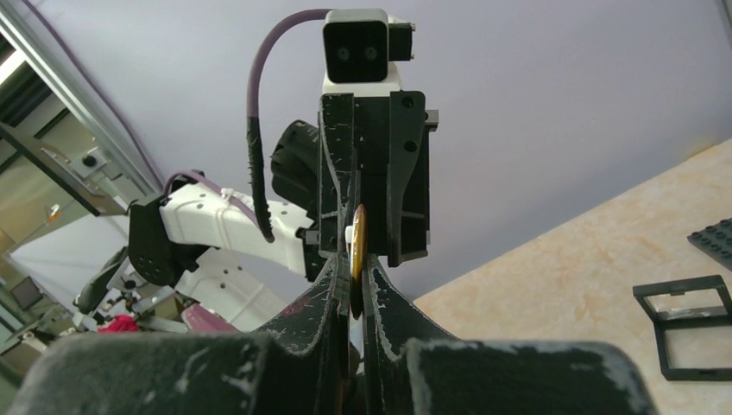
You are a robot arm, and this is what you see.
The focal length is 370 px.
Need depth of the spot at (508, 309) from the camera. The camera is 0.568 meters from the spot at (508, 309).
From where this photo was taken, how far away is the brooch at pixel (357, 246)? Close to 0.127 meters.
Could you check which is nearer to the camera, the spot at (512, 129) or the spot at (313, 328)? Closer: the spot at (313, 328)
